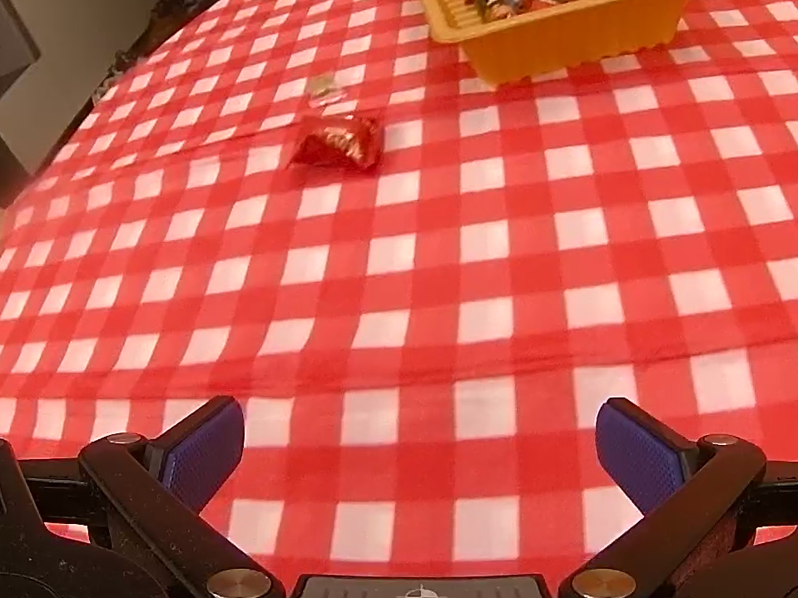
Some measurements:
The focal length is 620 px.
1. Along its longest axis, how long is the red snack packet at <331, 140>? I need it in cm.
5.7 cm
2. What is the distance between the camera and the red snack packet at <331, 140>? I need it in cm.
41.7 cm
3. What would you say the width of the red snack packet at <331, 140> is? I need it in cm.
3.6 cm
